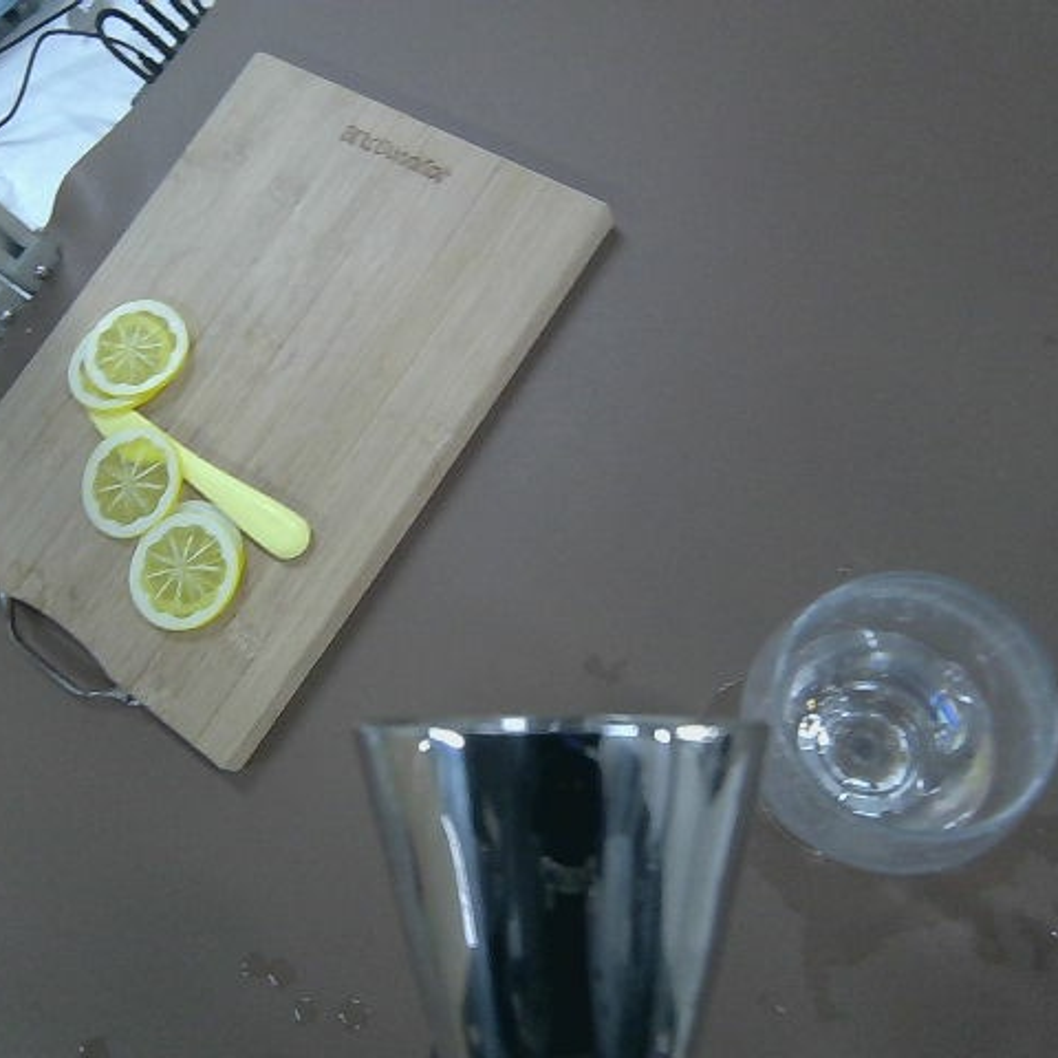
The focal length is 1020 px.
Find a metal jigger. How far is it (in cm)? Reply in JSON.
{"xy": [565, 849], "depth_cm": 13.7}
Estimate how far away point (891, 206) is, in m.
0.497
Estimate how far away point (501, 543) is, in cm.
48.9
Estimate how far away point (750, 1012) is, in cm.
40.2
